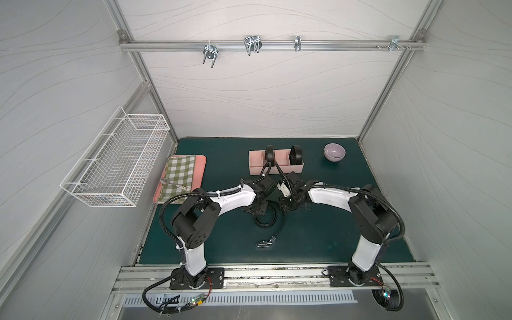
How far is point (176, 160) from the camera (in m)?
1.113
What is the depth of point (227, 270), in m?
0.783
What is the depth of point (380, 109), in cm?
107.3
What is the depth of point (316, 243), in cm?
84.2
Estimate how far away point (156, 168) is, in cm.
106.5
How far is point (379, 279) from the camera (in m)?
0.753
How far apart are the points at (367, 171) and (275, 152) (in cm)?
53.1
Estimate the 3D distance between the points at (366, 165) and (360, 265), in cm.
64.0
